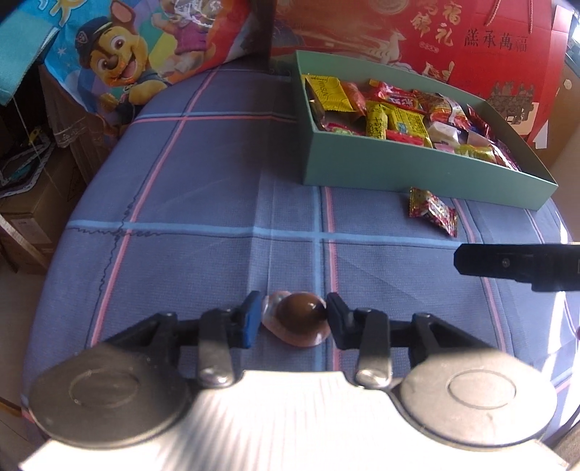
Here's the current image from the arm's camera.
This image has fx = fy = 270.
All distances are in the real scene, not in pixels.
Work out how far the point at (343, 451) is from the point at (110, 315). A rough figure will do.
around 18 cm

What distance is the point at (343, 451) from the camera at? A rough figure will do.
around 4 cm

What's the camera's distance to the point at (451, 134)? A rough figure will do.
around 29 cm

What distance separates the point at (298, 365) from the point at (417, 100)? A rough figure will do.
around 42 cm

